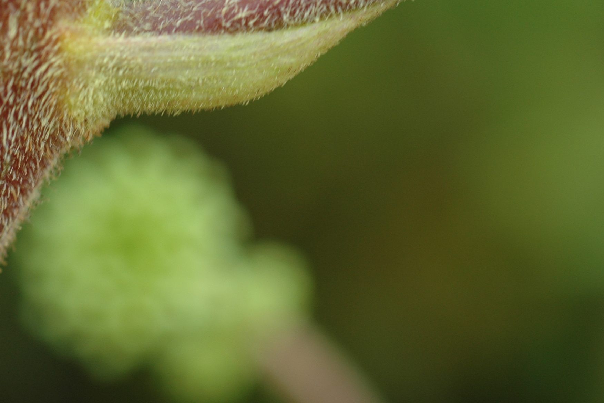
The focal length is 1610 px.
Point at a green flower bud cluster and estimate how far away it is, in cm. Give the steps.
Pixel: (156, 268)
Edges: (46, 193), (262, 343)
Size in pixels = sqrt((262 - 46)^2 + (343 - 193)^2) = 263 px
True size: about 1.3 cm
Distance = focal length * true size / size in pixels = 1610 * 1.3 / 263 = 8.0 cm
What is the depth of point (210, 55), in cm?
4.0
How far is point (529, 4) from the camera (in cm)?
9.6
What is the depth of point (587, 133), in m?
0.093
